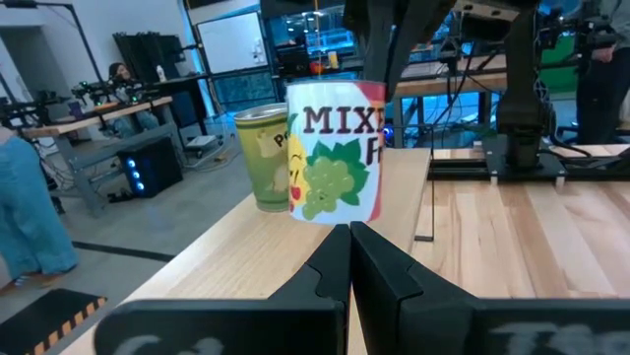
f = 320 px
How far does the surface at x=173, y=67 lie from the point of view of this shot?
a. 2.31 metres
b. 4.06 metres
c. 12.47 metres
d. 7.11 metres
=> b. 4.06 metres
Which of the surface at x=78, y=34 and the surface at x=155, y=239 is the camera farther from?
a. the surface at x=78, y=34
b. the surface at x=155, y=239
=> a. the surface at x=78, y=34
how much further is the surface at x=113, y=258 than the surface at x=603, y=249 from the cam
a. 7.00 metres
b. 0.89 metres
c. 3.52 metres
d. 1.78 metres
=> d. 1.78 metres
Depth estimate for the surface at x=84, y=139, please.
a. 5.48 metres
b. 9.05 metres
c. 14.95 metres
d. 3.32 metres
=> d. 3.32 metres
What's the range from the camera to the surface at x=167, y=103?
a. 3.41 metres
b. 1.56 metres
c. 7.44 metres
d. 16.25 metres
=> a. 3.41 metres
Estimate the true distance between the surface at x=113, y=258 and the surface at x=173, y=67.
a. 9.21 metres
b. 16.81 metres
c. 5.04 metres
d. 2.76 metres
=> d. 2.76 metres
